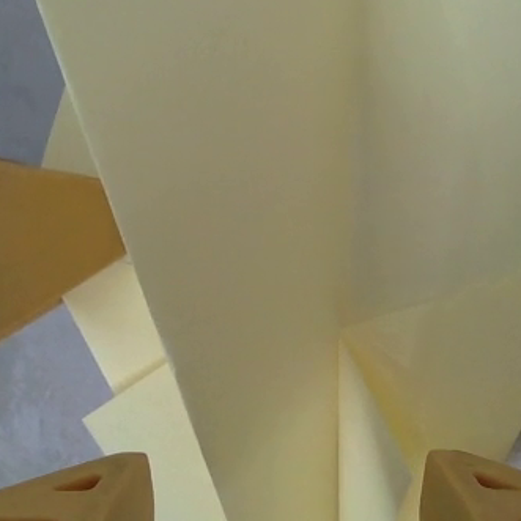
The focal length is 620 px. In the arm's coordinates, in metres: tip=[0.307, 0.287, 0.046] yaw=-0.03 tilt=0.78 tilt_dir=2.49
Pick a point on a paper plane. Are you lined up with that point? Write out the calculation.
Paper plane: pixel (273, 197)
Where the gripper would land if it went straight down: (390, 428)
Gap right in the image ≈ -0.017 m
Gap up in the image ≈ 0.044 m
Image right, in the arm's axes = (cos(yaw), sin(yaw)) = (cos(-0.03), sin(-0.03)) = (1.000, -0.030)
Image up, in the arm's axes = (-sin(yaw), cos(yaw)) = (0.030, 1.000)
Move = gap right × image right + gap up × image up = -0.017 × (1.000, -0.030) + 0.044 × (0.030, 1.000) = (-0.016, 0.045) m
New position = tip + move = (0.307, 0.287) + (-0.016, 0.045) = (0.291, 0.332) m
Length of the move = √((-0.016)² + 0.045²) = 0.048 m
Lined up (within 0.02 m)? 0.048 ≥ 0.02, so no
